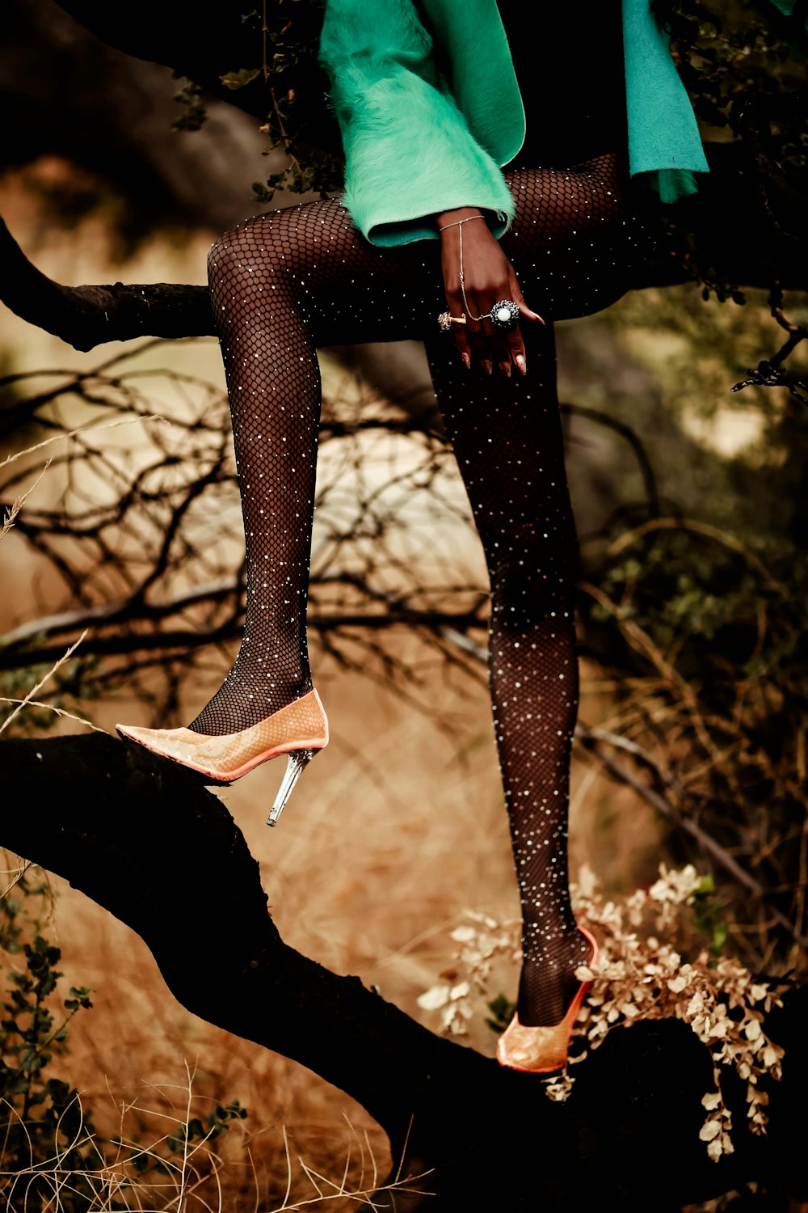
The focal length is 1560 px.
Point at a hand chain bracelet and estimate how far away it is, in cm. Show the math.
Position in the image: (499, 308)
Opposite edges: (452, 223), (495, 327)
Size in the image = sqrt((495 - 452)**2 + (327 - 223)**2) = 113 px
Physical size ~ 12.5 cm
Distance from the camera = focal length * physical size / size in the image = 1560 * 12.5 / 113 = 172.6 cm
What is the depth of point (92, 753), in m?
1.624
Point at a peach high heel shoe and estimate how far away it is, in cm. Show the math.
Position in the image: (246, 746)
Opposite edges: (123, 737), (326, 741)
Size in the image = sqrt((326 - 123)**2 + (741 - 737)**2) = 203 px
Physical size ~ 22.5 cm
Distance from the camera = focal length * physical size / size in the image = 1560 * 22.5 / 203 = 172.9 cm
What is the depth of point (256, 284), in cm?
174.8
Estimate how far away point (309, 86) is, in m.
2.061
